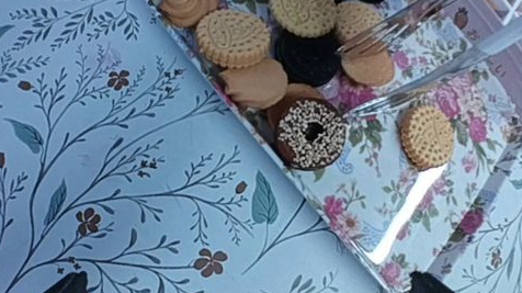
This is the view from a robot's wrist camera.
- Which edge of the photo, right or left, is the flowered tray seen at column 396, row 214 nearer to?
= right
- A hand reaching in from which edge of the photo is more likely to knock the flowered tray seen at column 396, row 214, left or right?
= right
